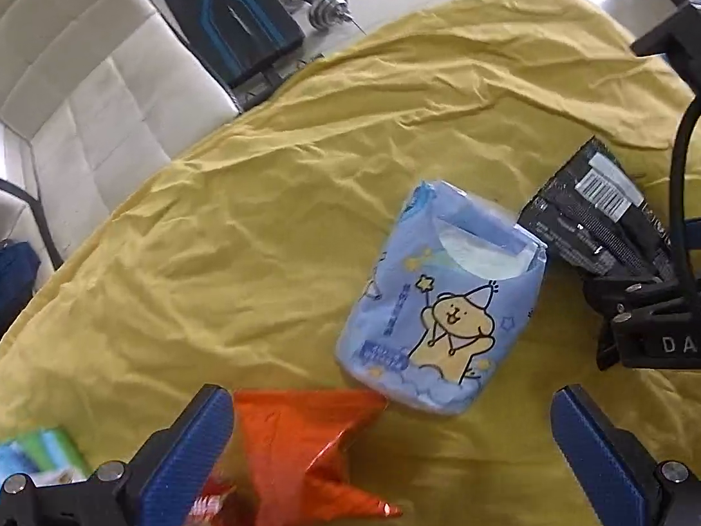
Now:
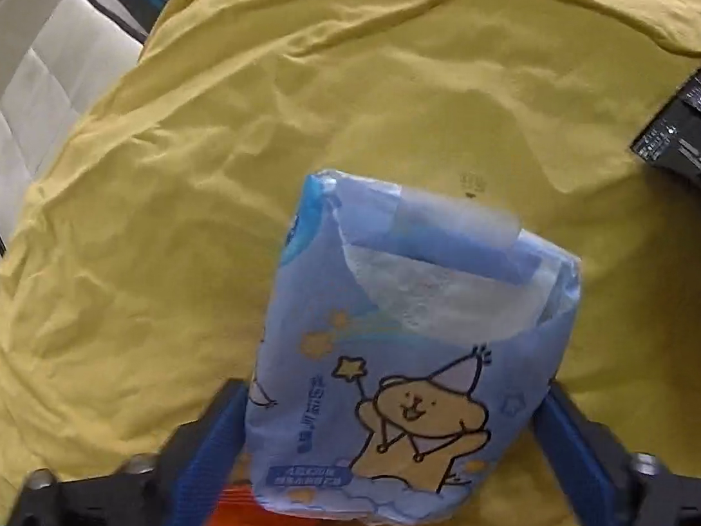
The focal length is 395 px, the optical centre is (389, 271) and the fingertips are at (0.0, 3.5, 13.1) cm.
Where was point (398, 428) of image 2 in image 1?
[443, 329]
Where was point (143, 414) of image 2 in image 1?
[249, 327]
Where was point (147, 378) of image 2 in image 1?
[263, 300]
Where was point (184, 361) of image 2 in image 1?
[297, 292]
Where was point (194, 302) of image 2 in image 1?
[314, 254]
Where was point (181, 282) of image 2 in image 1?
[309, 239]
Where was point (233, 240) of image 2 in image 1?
[350, 220]
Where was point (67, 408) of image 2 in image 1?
[180, 317]
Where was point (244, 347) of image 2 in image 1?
[342, 286]
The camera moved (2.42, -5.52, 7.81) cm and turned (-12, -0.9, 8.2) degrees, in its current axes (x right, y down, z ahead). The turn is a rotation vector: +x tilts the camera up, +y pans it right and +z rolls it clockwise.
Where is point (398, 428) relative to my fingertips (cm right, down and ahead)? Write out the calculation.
Match in image 1: (443, 329)
Lens distortion: small
Without the rotation = (443, 329) rotated by (12, 0.9, -8.2) degrees = (451, 237)
Shift in y = 237 - 428 = -191 px
Pixels from centre = 237 - 271 = -34 px
Depth = (focal length * move down - pixels from centre * move ahead) / shift = (395 * (-5.52) - (-34) * 7.81) / (-191) = (-2180.4 - (-265.54)) / (-191) = -1914.86 / (-191) = 10.0 cm
Right of the camera: about 0.2 cm
Down from the camera: about 4.2 cm
Offset = (right, down, depth) - fingertips = (0.2, 4.2, 10.0) - (0.0, 3.5, 13.1) = (0.2, 0.7, -3.1) cm
Between the fingers? maybe
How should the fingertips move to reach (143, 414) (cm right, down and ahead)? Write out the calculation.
Match in image 1: (249, 327)
Lens distortion: too large to triangulate
Depth: about 11.8 cm
Right of the camera: about -9.1 cm
Down from the camera: about 5.3 cm
Offset = (right, down, depth) - fingertips = (-9.1, 5.3, 11.8) - (0.0, 3.5, 13.1) = (-9.1, 1.8, -1.3) cm
Between the fingers? no
